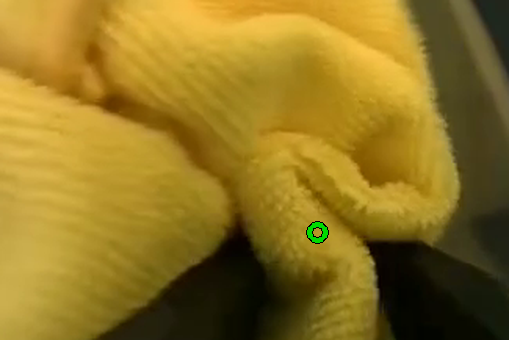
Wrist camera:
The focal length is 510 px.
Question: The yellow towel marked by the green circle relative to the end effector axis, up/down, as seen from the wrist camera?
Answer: Up 1.6 cm.

